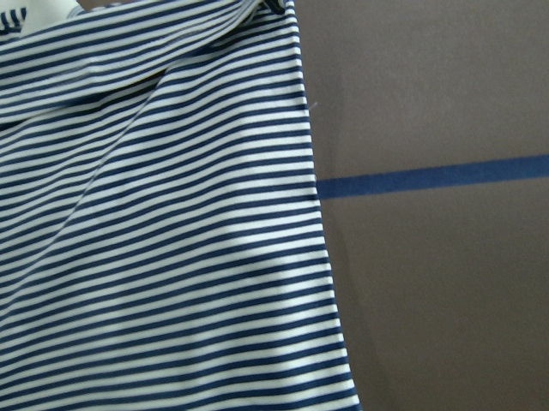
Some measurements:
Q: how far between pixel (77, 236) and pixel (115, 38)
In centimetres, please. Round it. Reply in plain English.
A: The Euclidean distance from pixel (77, 236) to pixel (115, 38) measures 11 cm.
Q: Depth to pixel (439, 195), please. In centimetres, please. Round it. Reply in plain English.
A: In camera coordinates, pixel (439, 195) has a depth of 18 cm.
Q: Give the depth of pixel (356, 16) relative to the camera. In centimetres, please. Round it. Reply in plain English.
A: The camera's distance to pixel (356, 16) comes out to 21 cm.
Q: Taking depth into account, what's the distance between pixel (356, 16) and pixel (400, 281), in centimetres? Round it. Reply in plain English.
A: Going straight from pixel (356, 16) to pixel (400, 281) covers 14 cm.
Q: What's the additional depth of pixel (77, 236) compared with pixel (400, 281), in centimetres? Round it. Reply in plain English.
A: The offset in depth of pixel (77, 236) relative to pixel (400, 281) is 3 cm.
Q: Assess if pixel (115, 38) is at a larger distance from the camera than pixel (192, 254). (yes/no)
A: Yes
